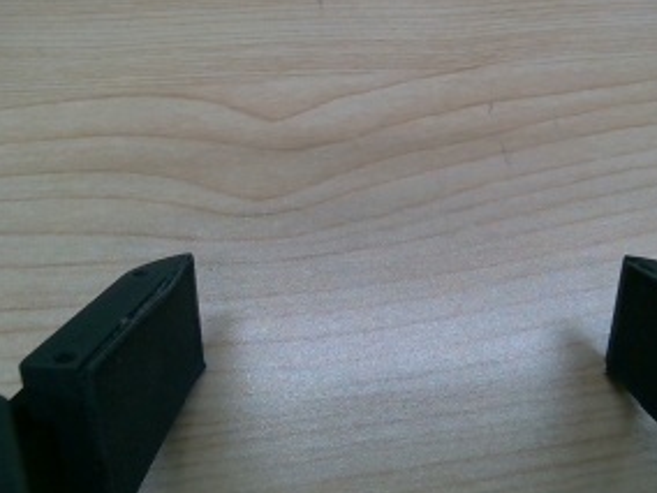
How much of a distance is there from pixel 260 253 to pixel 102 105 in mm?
65

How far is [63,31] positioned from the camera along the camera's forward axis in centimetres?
15.6

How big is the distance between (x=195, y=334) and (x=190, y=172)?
5.3 cm

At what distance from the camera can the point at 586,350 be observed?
10.0cm

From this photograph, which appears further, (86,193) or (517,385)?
(86,193)

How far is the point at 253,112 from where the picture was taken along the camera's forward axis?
0.446 ft

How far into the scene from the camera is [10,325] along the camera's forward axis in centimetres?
11.0

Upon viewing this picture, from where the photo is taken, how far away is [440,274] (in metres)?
0.110

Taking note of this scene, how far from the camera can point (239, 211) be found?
121mm

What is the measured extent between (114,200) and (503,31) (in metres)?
0.118

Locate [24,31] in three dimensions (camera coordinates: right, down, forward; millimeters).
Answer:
(-91, -64, 156)

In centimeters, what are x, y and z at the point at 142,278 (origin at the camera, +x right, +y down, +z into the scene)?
(-2.9, 0.5, 8.1)

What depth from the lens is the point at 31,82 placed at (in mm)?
146

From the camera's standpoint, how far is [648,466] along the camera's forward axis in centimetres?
8.8

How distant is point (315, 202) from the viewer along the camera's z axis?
12.1cm

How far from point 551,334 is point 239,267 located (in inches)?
2.71

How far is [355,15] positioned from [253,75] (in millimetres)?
38

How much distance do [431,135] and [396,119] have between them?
0.034ft

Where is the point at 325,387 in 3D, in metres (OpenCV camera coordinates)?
(-0.001, 0.028, 0.099)

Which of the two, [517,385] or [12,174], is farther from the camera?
[12,174]

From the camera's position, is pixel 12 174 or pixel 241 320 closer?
pixel 241 320
